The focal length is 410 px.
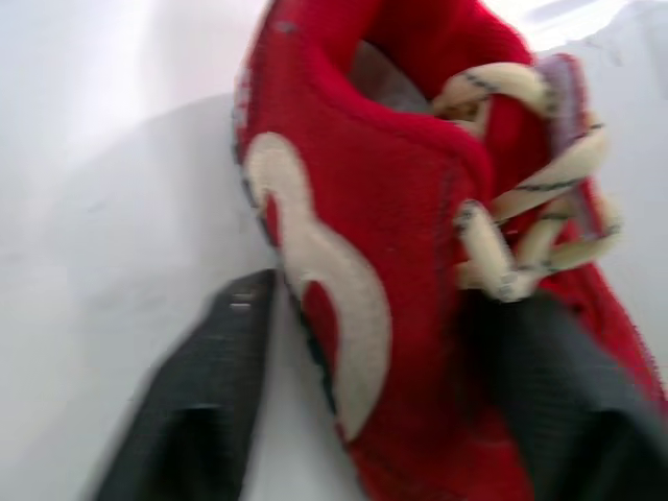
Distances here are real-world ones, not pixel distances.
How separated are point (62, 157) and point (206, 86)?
0.137ft

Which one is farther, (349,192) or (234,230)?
(234,230)

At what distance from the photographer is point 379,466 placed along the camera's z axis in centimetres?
7.7

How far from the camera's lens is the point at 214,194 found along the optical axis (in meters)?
0.106

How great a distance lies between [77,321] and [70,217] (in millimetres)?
25

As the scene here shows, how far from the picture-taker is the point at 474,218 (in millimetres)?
63

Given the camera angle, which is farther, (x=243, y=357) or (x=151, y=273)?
(x=151, y=273)

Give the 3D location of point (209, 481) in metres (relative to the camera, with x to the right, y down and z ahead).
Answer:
(-0.020, 0.036, 0.064)

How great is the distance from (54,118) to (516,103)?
0.107 meters

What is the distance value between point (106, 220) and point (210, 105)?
42 millimetres

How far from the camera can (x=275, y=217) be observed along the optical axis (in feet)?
0.310

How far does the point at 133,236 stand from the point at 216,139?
0.034m

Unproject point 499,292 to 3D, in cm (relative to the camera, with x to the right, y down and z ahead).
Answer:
(2.6, 0.7, 6.6)

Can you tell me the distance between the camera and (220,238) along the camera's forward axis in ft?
0.338

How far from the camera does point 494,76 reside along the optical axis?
0.079 metres

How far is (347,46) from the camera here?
0.083 m

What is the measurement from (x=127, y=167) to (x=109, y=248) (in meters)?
0.022

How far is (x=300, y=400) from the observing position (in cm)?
9.0

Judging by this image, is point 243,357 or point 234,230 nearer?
point 243,357

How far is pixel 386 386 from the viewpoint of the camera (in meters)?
0.077

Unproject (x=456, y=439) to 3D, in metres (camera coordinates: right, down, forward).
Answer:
(0.023, 0.036, 0.077)
